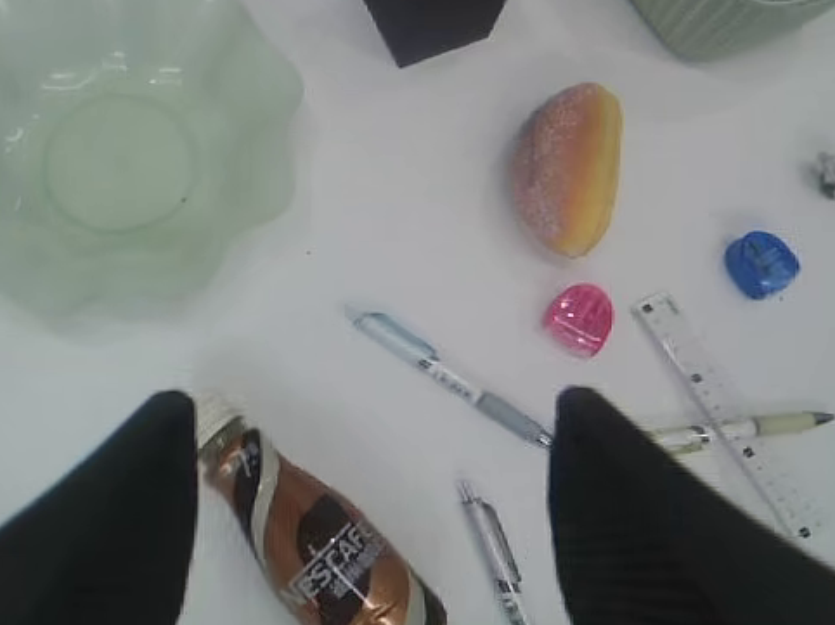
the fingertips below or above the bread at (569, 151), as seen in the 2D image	Below.
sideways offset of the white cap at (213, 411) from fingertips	Left 8.2 cm.
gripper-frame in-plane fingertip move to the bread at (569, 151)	Right 11.8 cm, then down 6.6 cm.
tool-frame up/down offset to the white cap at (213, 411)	Down 17.9 cm.
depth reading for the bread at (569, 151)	50.3 cm.
